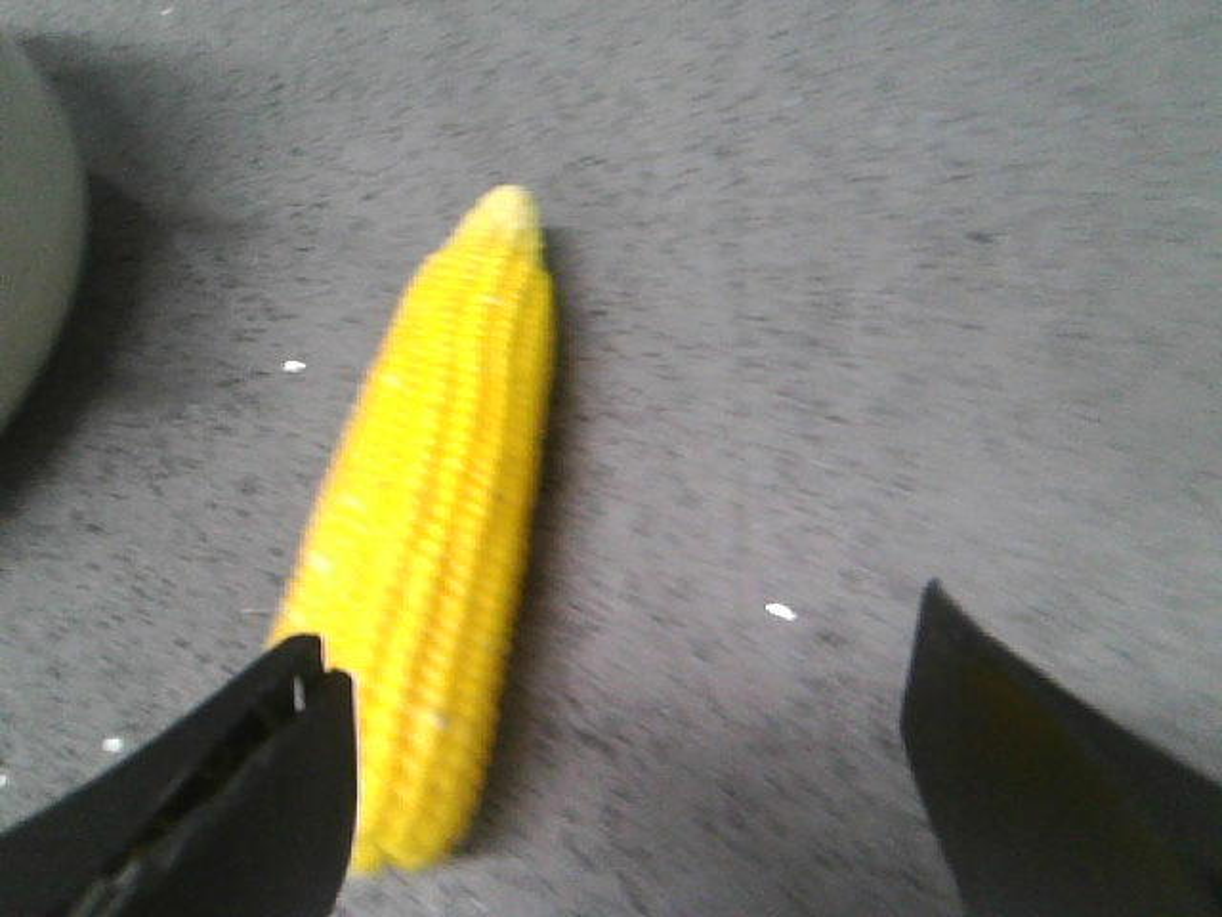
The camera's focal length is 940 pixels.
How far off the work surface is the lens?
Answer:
It's 23.0 centimetres up.
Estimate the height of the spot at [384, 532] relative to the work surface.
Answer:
It's 4.6 centimetres up.
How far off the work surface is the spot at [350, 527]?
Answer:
Its height is 4.5 centimetres.
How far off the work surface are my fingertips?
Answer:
The drop is 11.3 centimetres.
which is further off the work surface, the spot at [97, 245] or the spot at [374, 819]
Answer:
The spot at [374, 819] is higher.
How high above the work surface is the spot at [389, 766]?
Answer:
It's 4.1 centimetres up.
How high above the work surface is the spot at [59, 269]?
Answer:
It's 3.0 centimetres up.
